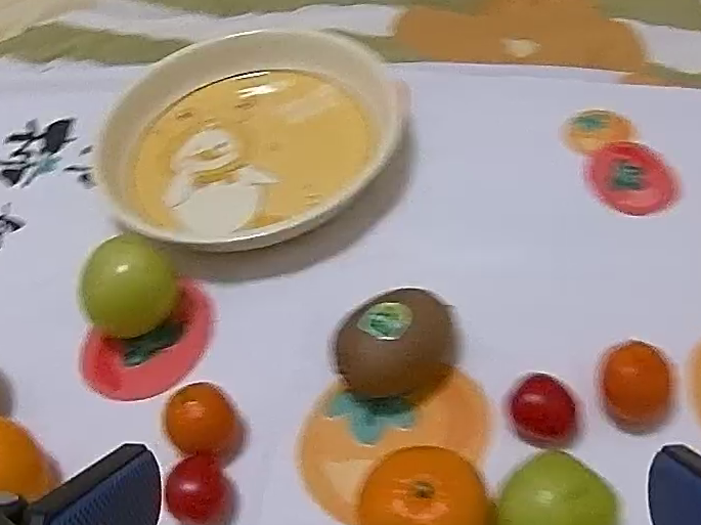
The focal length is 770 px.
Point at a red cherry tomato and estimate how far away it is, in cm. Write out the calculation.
Location: (542, 410)
Endpoints: (509, 408), (576, 408)
Size in the image = 576 - 509 = 67 px
Real size ≈ 3.2 cm
Distance = focal length · real size / size in the image = 770 · 3.2 / 67 = 36.8 cm
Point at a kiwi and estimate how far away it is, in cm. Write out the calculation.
Location: (395, 341)
Endpoints: (335, 360), (454, 326)
Size in the image = √((454 - 335)² + (360 - 326)²) = 124 px
Real size ≈ 6.1 cm
Distance = focal length · real size / size in the image = 770 · 6.1 / 124 = 37.9 cm
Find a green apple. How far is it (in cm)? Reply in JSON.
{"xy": [554, 512], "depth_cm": 29.9}
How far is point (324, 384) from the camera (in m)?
0.392
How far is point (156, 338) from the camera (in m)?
0.414
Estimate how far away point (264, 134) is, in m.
0.501
